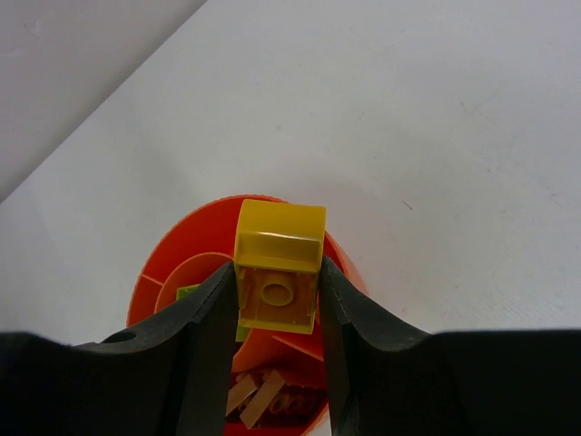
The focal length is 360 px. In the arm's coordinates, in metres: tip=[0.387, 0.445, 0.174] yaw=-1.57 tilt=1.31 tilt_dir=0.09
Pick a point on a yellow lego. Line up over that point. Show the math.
Yellow lego: at (279, 263)
Where the gripper would land: (279, 267)
Offset right in the picture ≈ 0.008 m
Offset up in the picture ≈ -0.006 m
Picture right, in the arm's axes = (cos(yaw), sin(yaw)) = (cos(-1.57), sin(-1.57)) = (0.001, -1.000)
Picture up, in the arm's axes = (-sin(yaw), cos(yaw)) = (1.000, 0.001)
Move = offset right × picture right + offset up × picture up = 0.008 × (0.001, -1.000) + (-0.006) × (1.000, 0.001) = (-0.006, -0.008) m
Goal = tip + move = (0.387, 0.445) + (-0.006, -0.008) = (0.381, 0.437) m
Distance to move = √((-0.006)² + (-0.008)²) = 0.010 m
Lined up already (within 0.02 m)? 0.010 < 0.02, so yes
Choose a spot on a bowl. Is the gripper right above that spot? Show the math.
Bowl: at (196, 232)
Where the gripper would land: (279, 267)
Offset right in the picture ≈ -0.084 m
Offset up in the picture ≈ 0.049 m
Picture right, in the arm's axes = (cos(yaw), sin(yaw)) = (cos(-1.57), sin(-1.57)) = (0.001, -1.000)
Picture up, in the arm's axes = (-sin(yaw), cos(yaw)) = (1.000, 0.001)
Move = offset right × picture right + offset up × picture up = -0.084 × (0.001, -1.000) + 0.049 × (1.000, 0.001) = (0.049, 0.084) m
Goal = tip + move = (0.387, 0.445) + (0.049, 0.084) = (0.436, 0.529) m
Distance to move = √(0.049² + 0.084²) = 0.097 m
Lined up (within 0.02 m)? 0.097 ≥ 0.02, so no
